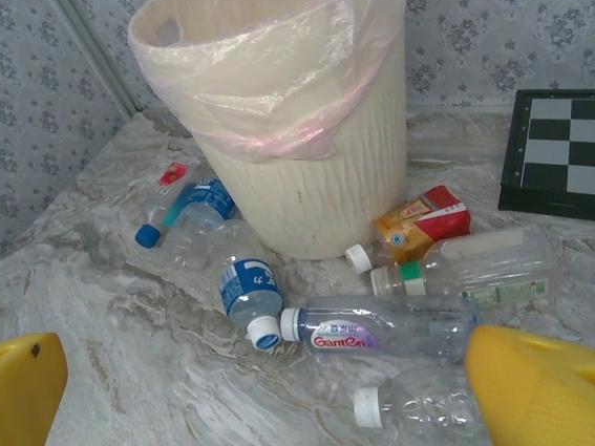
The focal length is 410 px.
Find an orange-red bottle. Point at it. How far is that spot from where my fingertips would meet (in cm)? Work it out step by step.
Where the fingertips would meet: at (266, 349), depth ≈ 9.3 cm
Orange-red bottle: at (423, 224), depth ≈ 42.3 cm
Forward = object depth − fingertip depth = 42.3 − 9.3 = 33.0 cm
Right of the fingertips ≈ 16.6 cm
Down from the fingertips ≈ -0.5 cm
Distance = √(forward² + right² + down²) = √(33.0² + 16.6² + (-0.5)²) = 36.9 cm
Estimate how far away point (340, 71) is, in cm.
30.9
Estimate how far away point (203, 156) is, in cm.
73.3
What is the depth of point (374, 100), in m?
0.356
